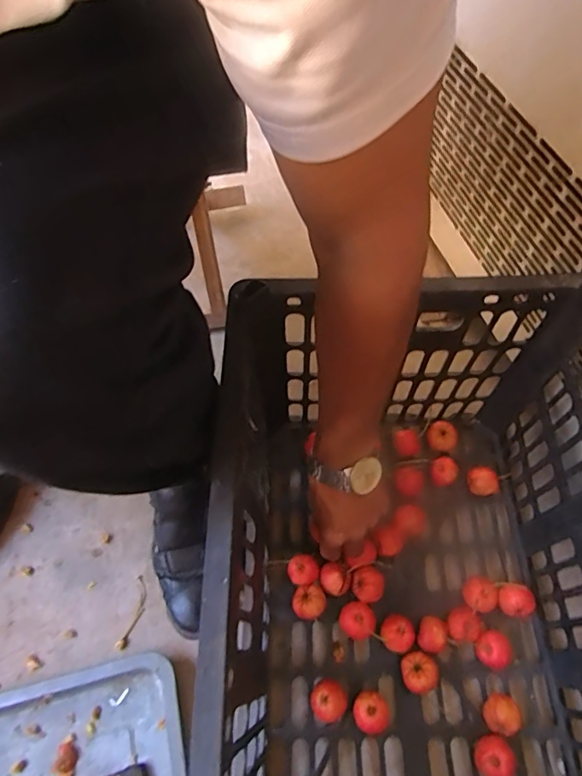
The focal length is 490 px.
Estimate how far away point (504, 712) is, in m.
0.45
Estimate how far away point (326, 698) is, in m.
0.45
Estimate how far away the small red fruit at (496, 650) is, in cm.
48.9
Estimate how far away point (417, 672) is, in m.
0.46
